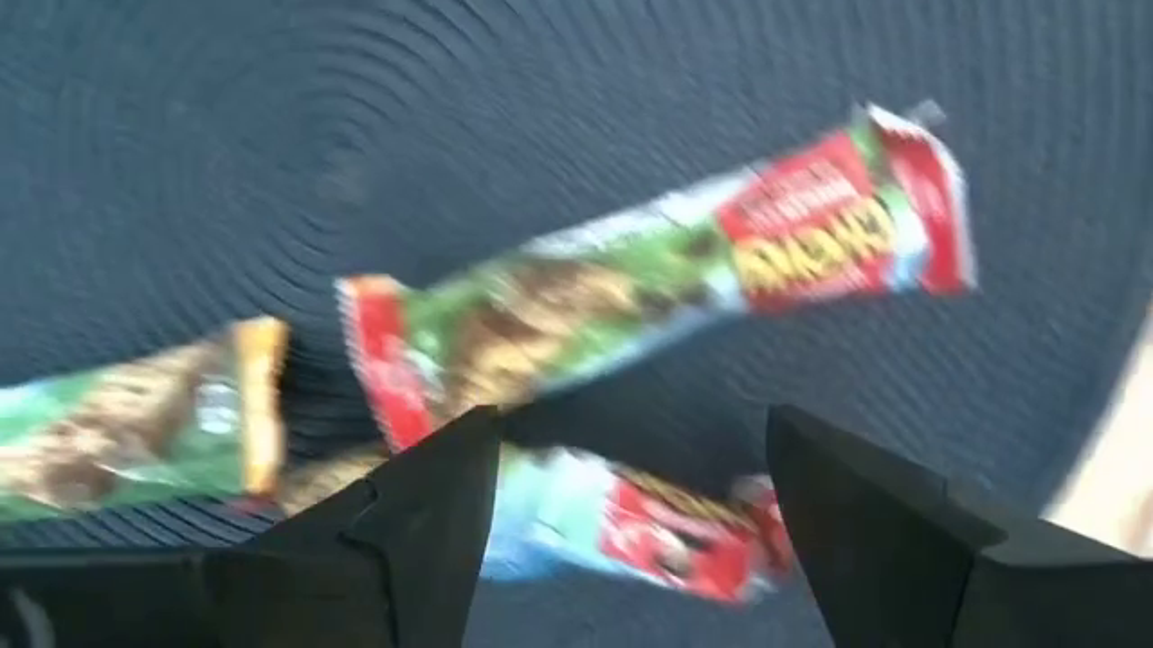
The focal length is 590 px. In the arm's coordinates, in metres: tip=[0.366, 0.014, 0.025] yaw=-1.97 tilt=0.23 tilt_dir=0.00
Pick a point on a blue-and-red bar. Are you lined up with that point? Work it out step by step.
Blue-and-red bar: at (629, 522)
Where the gripper would land: (633, 383)
Offset right in the picture ~ 0.000 m
Offset up in the picture ~ -0.023 m
Picture right, in the arm's axes = (cos(yaw), sin(yaw)) = (cos(-1.97), sin(-1.97)) = (-0.389, -0.921)
Picture up, in the arm's axes = (-sin(yaw), cos(yaw)) = (0.921, -0.389)
Move = offset right * picture right + offset up * picture up = 0.000 * (-0.389, -0.921) + (-0.023) * (0.921, -0.389) = (-0.021, 0.009) m
Goal = tip + move = (0.366, 0.014) + (-0.021, 0.009) = (0.345, 0.023) m
Length of the move = sqrt((-0.021)**2 + 0.009**2) = 0.023 m
Lined up (within 0.02 m)? 0.023 >= 0.02, so no
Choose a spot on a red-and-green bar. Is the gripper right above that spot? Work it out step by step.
Red-and-green bar: at (667, 270)
Where the gripper would land: (633, 383)
Offset right in the picture ~ 0.006 m
Offset up in the picture ~ 0.029 m
Picture right, in the arm's axes = (cos(yaw), sin(yaw)) = (cos(-1.97), sin(-1.97)) = (-0.389, -0.921)
Picture up, in the arm's axes = (-sin(yaw), cos(yaw)) = (0.921, -0.389)
Move = offset right * picture right + offset up * picture up = 0.006 * (-0.389, -0.921) + 0.029 * (0.921, -0.389) = (0.024, -0.017) m
Goal = tip + move = (0.366, 0.014) + (0.024, -0.017) = (0.390, -0.003) m
Length of the move = sqrt(0.024**2 + (-0.017)**2) = 0.029 m
Lined up (within 0.02 m)? 0.029 >= 0.02, so no
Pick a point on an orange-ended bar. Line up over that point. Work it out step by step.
Orange-ended bar: at (125, 423)
Where the gripper would land: (633, 383)
Offset right in the picture ~ -0.117 m
Offset up in the picture ~ -0.007 m
Picture right, in the arm's axes = (cos(yaw), sin(yaw)) = (cos(-1.97), sin(-1.97)) = (-0.389, -0.921)
Picture up, in the arm's axes = (-sin(yaw), cos(yaw)) = (0.921, -0.389)
Move = offset right * picture right + offset up * picture up = -0.117 * (-0.389, -0.921) + (-0.007) * (0.921, -0.389) = (0.039, 0.110) m
Goal = tip + move = (0.366, 0.014) + (0.039, 0.110) = (0.405, 0.124) m
Length of the move = sqrt(0.039**2 + 0.110**2) = 0.117 m
Already lined up (within 0.02 m)? 0.117 >= 0.02, so no
